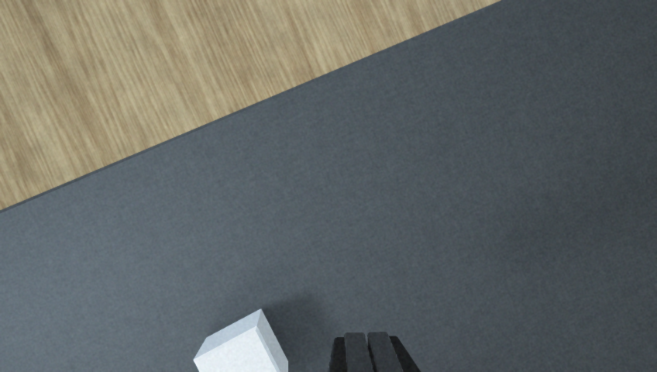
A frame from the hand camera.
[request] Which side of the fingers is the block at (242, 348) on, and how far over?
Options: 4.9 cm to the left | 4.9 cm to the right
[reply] 4.9 cm to the left
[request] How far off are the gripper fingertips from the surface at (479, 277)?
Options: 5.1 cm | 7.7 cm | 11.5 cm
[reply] 11.5 cm
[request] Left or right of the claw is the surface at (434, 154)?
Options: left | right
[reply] right
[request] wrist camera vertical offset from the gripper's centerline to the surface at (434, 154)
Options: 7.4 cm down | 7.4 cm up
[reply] 7.4 cm up
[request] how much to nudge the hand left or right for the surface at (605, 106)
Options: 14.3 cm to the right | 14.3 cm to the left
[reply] 14.3 cm to the right
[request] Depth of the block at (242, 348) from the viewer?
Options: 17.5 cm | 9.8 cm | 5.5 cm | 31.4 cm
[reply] 17.5 cm
